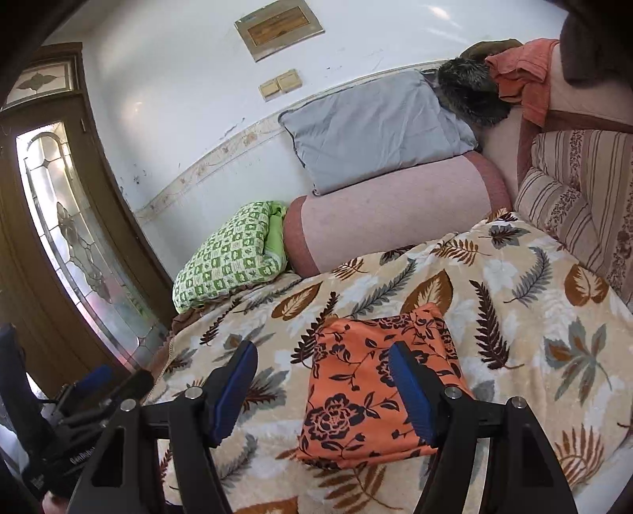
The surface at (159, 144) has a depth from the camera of 36.8 in.
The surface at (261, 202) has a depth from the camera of 37.6 in.
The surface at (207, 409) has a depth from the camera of 2.7 in.
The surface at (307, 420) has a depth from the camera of 11.9 in.
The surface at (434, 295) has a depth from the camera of 19.1 in.
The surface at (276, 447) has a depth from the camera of 12.5 in.
